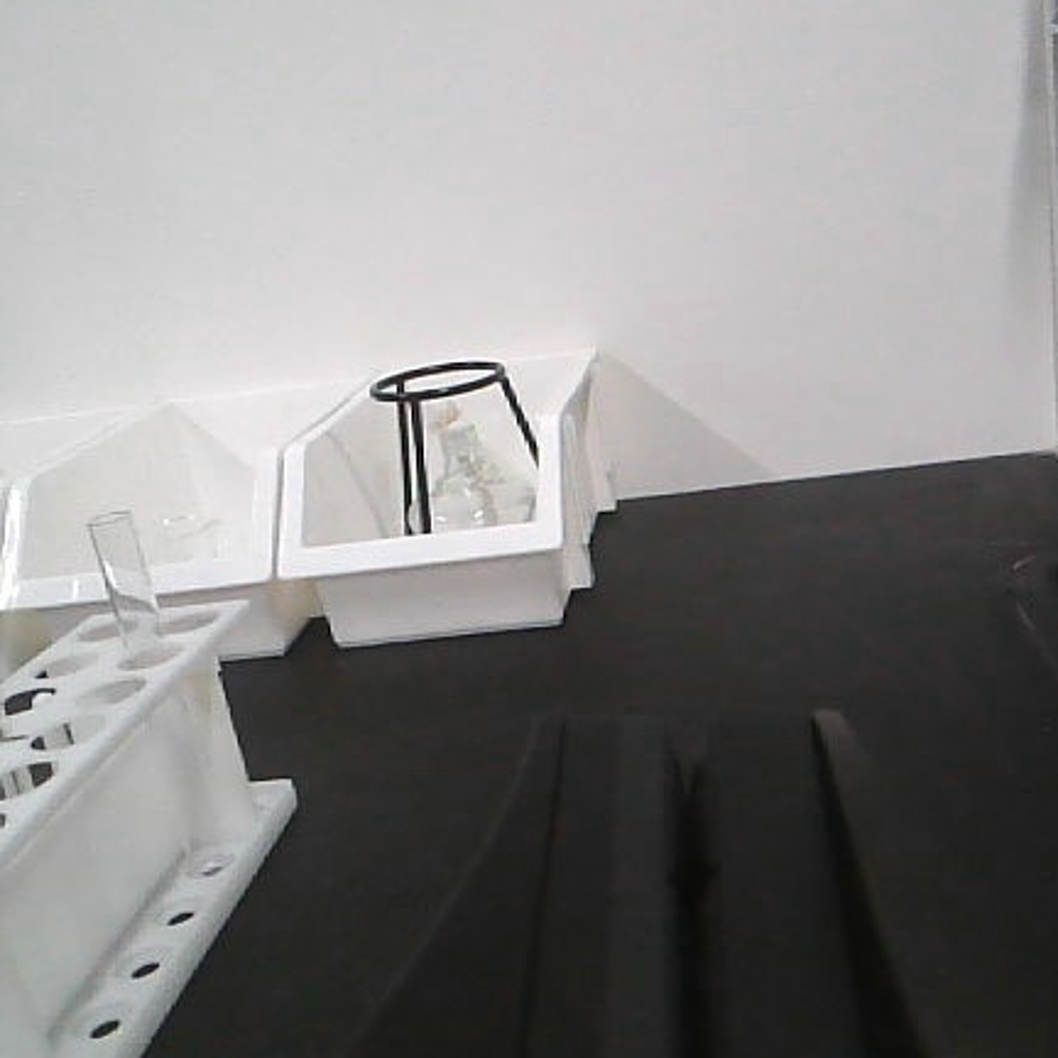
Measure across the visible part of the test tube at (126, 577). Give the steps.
Real size ≈ 5.4 cm
Edge pixels: (107, 512), (146, 644)
Size in the image = √((146 - 107)² + (644 - 512)²) = 138 px
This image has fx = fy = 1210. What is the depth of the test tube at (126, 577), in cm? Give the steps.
Distance from the camera = focal length · real size / size in the image = 1210 · 5.4 / 138 = 47.3 cm
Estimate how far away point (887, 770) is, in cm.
49.0
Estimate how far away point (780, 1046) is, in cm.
7.2
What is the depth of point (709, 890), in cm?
8.7
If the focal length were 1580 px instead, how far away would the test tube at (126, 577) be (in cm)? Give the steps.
Distance from the camera = focal length · real size / size in the image = 1580 · 5.4 / 138 = 61.8 cm
